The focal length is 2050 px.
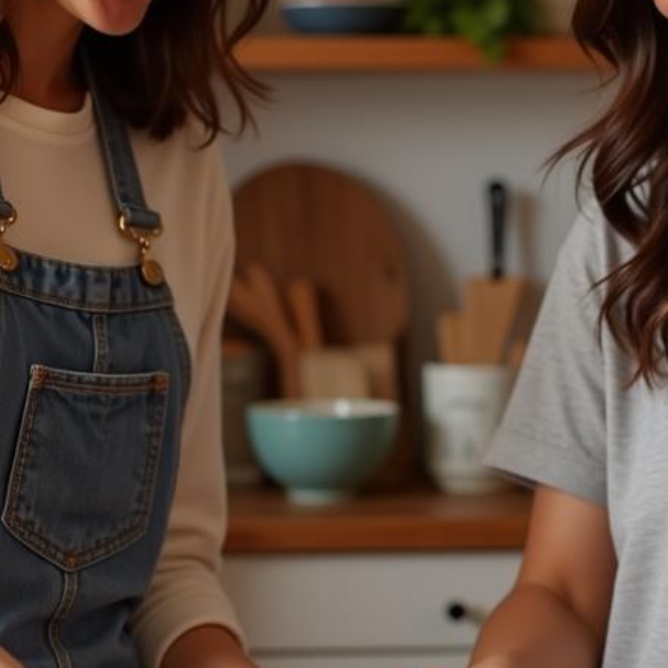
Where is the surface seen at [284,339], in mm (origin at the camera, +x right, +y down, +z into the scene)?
(-84, 9, 3497)

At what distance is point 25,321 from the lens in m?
1.62

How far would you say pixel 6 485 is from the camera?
1598mm

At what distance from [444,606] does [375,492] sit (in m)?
0.42

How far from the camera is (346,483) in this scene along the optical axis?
321 cm

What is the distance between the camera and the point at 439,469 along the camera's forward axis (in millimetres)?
3341

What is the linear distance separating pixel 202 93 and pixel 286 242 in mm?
1703

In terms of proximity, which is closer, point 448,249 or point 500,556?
point 500,556

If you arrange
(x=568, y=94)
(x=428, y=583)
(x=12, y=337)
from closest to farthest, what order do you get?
(x=12, y=337) → (x=428, y=583) → (x=568, y=94)

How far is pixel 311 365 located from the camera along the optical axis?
346cm

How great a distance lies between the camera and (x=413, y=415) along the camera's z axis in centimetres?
358

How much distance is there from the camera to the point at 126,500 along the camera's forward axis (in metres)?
1.70

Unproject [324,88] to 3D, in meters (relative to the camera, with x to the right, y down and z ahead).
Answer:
(-0.02, -0.42, 3.56)

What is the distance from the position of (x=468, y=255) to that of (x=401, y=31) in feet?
1.45

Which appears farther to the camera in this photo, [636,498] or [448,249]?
[448,249]

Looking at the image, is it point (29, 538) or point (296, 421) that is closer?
point (29, 538)

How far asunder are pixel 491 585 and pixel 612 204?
4.23 ft

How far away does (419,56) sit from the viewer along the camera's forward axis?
330 cm

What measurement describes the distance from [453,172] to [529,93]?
19 centimetres

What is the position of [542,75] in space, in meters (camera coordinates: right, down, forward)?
(0.36, -0.45, 3.57)

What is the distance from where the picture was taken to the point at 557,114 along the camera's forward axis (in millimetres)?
3578

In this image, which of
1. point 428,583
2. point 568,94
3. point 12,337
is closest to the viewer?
point 12,337

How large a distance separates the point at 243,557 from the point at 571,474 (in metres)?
1.30
